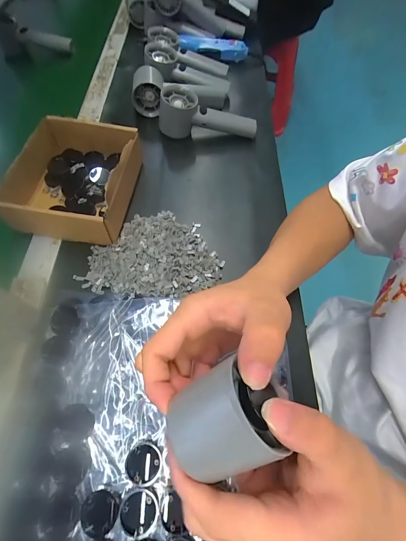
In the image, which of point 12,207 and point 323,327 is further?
point 323,327

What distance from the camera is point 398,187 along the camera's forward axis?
0.277m

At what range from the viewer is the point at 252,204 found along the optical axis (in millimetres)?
400

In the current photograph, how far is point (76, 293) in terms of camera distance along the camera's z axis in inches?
12.25

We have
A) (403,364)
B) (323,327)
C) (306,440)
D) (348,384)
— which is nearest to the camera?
(306,440)

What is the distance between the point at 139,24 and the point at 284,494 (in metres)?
0.865

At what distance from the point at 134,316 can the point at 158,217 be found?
0.470 feet

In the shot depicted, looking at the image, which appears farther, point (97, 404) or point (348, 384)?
point (348, 384)

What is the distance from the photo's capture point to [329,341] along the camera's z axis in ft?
1.381

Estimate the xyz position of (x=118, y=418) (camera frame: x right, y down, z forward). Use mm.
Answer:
(-80, 139, 253)

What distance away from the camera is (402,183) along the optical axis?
273 mm

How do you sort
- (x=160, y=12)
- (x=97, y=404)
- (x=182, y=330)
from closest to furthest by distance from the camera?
(x=182, y=330) → (x=97, y=404) → (x=160, y=12)

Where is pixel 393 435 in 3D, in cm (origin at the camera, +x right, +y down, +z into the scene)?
(21.9, 19.0, 30.9)

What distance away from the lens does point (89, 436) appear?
24.4cm

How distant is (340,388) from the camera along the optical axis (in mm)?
374

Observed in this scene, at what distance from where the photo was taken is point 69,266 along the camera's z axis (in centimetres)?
32.6

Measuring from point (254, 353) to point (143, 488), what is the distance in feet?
0.564

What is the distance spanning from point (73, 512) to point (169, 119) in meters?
0.480

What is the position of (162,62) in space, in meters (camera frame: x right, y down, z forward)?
(-0.071, -0.364, 0.472)

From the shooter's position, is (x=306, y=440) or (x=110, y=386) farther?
(x=110, y=386)

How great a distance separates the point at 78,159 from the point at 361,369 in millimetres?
501

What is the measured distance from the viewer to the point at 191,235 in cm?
35.9

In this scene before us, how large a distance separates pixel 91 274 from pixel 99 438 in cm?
17.5
